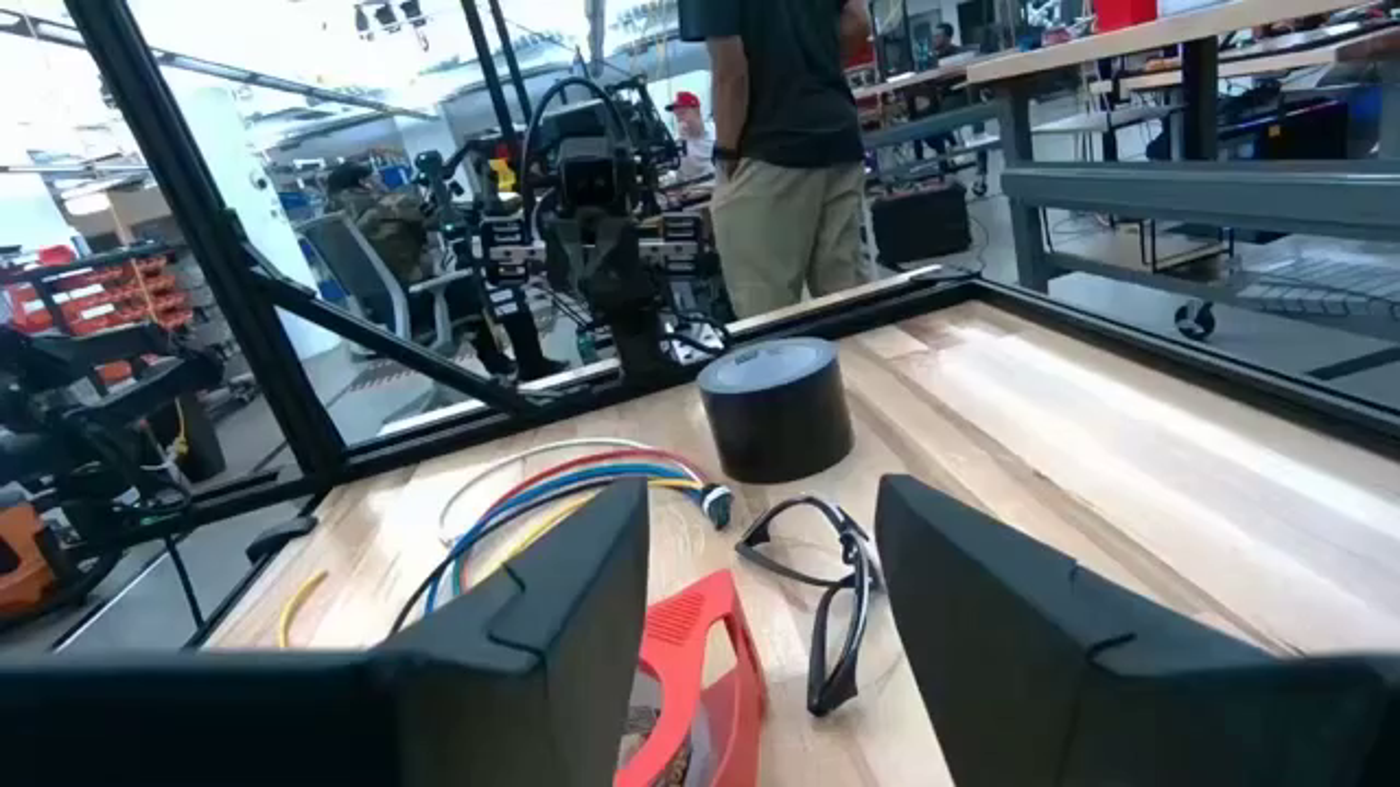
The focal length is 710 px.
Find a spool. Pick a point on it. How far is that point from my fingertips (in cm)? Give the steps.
Where the fingertips would meet: at (767, 507), depth ≈ 10.9 cm
Spool: at (771, 385), depth ≈ 47.9 cm
Forward = object depth − fingertip depth = 47.9 − 10.9 = 37.0 cm
Right of the fingertips ≈ 3.9 cm
Down from the fingertips ≈ -1.9 cm
Total distance = √(forward² + right² + down²) = √(37.0² + 3.9² + (-1.9)²) = 37.3 cm
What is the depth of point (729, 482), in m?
0.529
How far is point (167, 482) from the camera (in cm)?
76.8
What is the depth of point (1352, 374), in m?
1.845
